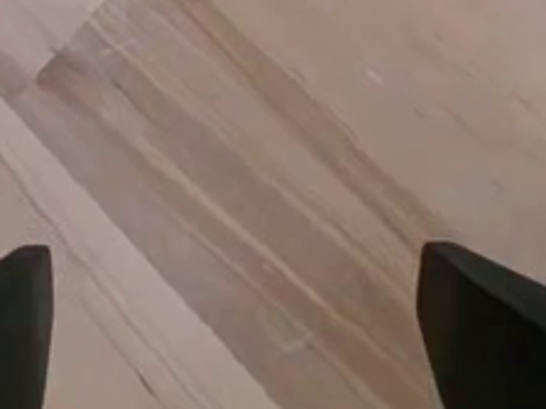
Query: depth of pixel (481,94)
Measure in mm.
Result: 180 millimeters
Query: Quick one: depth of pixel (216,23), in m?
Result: 0.191 meters
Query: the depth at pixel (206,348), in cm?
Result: 18.5 centimeters
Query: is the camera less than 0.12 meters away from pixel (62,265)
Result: no
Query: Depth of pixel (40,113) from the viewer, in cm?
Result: 19.7 centimeters
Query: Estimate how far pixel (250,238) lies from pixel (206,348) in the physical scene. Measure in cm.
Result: 2.7 centimeters
